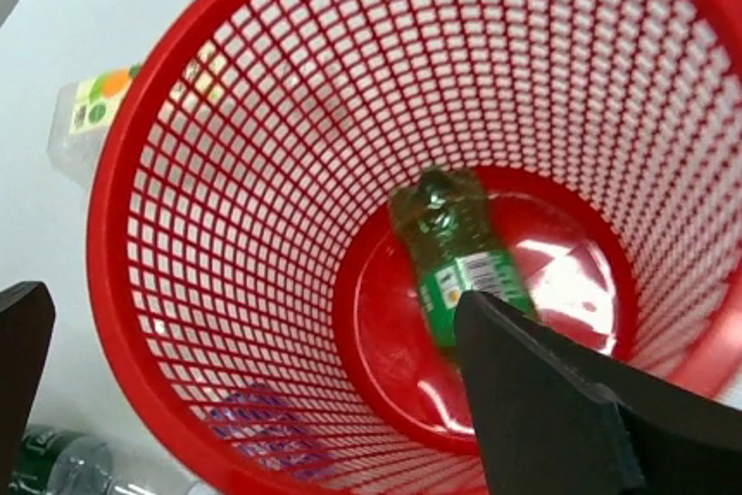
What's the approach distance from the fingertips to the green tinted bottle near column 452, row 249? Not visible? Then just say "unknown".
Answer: 159 millimeters.
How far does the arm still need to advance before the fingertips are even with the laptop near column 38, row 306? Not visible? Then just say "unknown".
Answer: unknown
